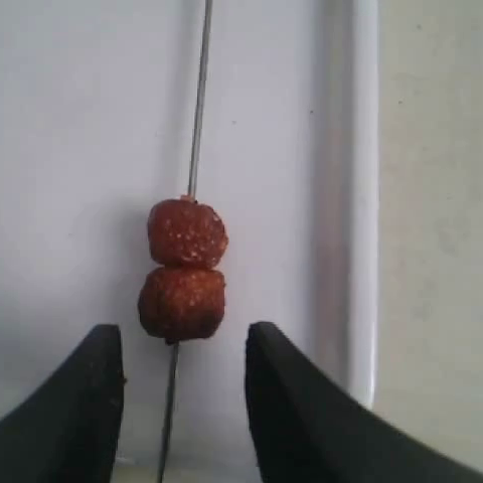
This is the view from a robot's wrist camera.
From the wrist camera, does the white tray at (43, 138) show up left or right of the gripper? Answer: left
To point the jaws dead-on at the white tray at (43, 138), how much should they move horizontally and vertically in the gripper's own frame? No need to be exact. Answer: left by 5 centimetres; up by 4 centimetres
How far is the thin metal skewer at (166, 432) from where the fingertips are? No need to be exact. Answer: 4 centimetres
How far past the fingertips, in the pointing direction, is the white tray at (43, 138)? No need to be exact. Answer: 9 centimetres
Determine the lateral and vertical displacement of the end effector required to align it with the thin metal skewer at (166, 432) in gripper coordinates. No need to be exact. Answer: left by 1 centimetre, down by 4 centimetres
